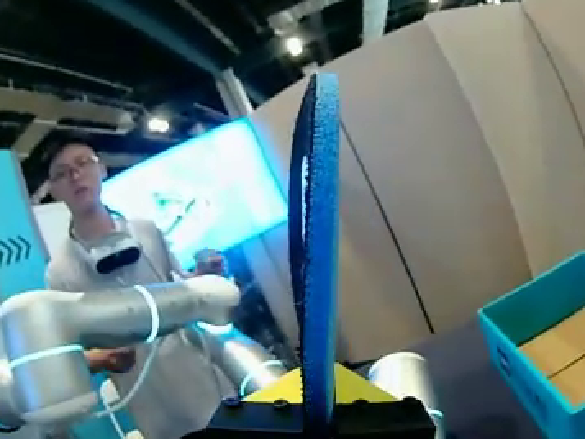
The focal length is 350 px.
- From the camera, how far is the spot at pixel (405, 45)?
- 1.59 m
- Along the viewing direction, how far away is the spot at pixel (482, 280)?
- 1.68 m
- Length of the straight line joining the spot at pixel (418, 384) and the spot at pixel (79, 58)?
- 5.09 m
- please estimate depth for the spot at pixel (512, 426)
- 0.42 m
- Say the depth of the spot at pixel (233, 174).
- 1.89 m
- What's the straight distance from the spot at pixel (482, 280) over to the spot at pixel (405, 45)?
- 1.35 m
